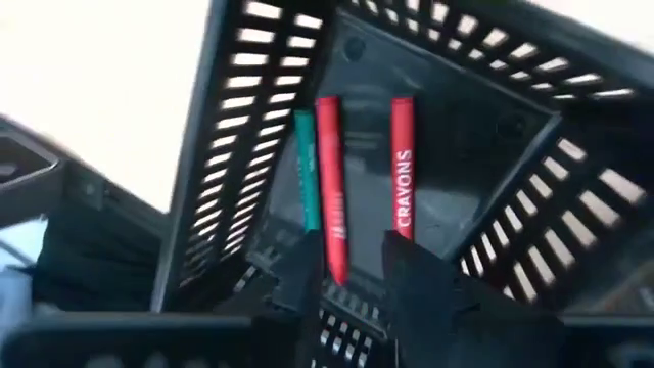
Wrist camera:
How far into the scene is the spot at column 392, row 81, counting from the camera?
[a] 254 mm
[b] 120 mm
b
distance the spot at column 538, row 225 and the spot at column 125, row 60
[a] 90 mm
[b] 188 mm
b
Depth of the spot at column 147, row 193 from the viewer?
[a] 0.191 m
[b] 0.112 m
a
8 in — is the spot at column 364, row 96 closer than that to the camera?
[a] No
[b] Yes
b
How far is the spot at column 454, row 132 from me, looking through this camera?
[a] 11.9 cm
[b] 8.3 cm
a
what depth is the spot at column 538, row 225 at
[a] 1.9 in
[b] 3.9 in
b
